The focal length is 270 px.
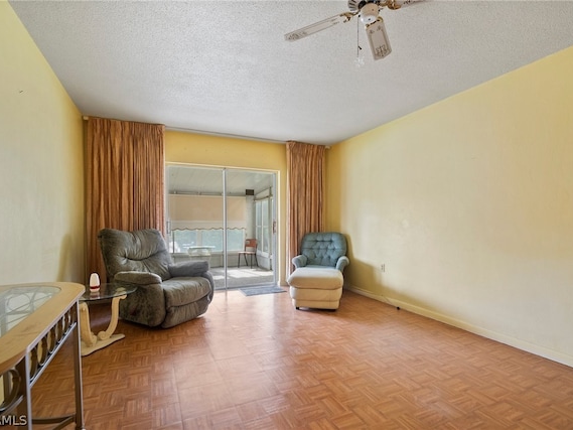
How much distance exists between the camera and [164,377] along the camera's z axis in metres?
2.00

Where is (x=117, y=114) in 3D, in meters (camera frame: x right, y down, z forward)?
(-2.15, -1.27, 3.41)

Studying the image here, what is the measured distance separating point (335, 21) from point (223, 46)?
0.93 meters

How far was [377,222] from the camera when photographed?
13.4 feet

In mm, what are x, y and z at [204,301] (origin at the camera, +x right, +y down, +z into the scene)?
(-971, 1027, 3226)

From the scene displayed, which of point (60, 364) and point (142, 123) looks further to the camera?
point (142, 123)

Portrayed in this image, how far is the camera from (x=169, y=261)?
352cm

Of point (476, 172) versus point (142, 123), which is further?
point (142, 123)

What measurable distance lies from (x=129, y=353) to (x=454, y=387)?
2.56 meters

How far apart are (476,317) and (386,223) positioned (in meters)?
1.51

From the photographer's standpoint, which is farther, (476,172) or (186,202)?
(186,202)

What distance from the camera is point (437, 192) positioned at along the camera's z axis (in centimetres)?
323

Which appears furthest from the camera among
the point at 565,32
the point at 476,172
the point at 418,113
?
the point at 418,113

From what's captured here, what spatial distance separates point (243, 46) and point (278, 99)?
0.96 metres

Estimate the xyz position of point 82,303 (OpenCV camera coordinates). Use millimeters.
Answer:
(-1728, 748, 2263)

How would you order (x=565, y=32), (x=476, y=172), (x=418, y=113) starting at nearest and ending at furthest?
1. (x=565, y=32)
2. (x=476, y=172)
3. (x=418, y=113)

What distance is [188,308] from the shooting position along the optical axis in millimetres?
3032

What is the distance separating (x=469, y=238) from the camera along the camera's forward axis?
2931 mm

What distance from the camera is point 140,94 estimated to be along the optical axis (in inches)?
112

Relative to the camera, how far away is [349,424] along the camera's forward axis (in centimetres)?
157

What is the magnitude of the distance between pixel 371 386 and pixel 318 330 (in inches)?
39.4

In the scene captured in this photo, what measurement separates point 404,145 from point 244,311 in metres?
2.98

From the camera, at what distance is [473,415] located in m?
1.68
